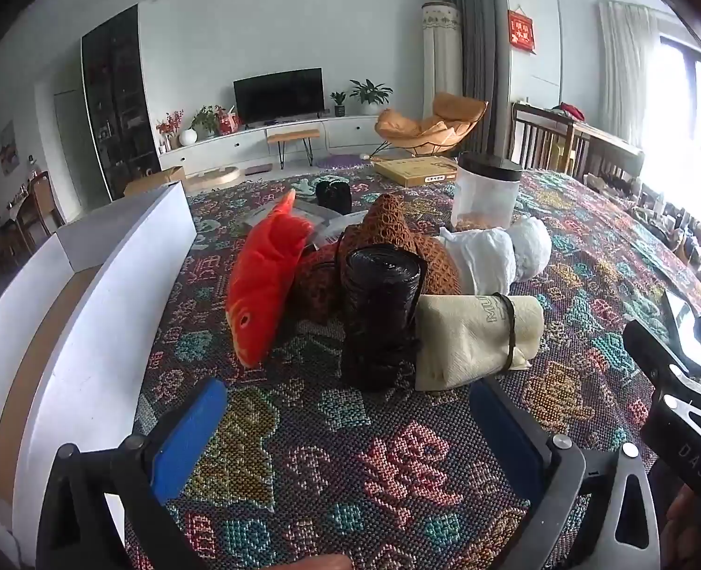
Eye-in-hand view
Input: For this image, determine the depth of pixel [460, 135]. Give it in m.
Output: roughly 1.87m
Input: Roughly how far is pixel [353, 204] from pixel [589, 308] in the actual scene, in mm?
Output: roughly 393mm
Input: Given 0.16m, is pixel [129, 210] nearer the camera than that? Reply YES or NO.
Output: NO
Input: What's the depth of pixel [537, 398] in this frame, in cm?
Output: roughly 18cm
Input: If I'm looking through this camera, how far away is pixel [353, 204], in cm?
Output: roughly 48cm
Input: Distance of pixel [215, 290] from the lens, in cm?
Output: roughly 31cm
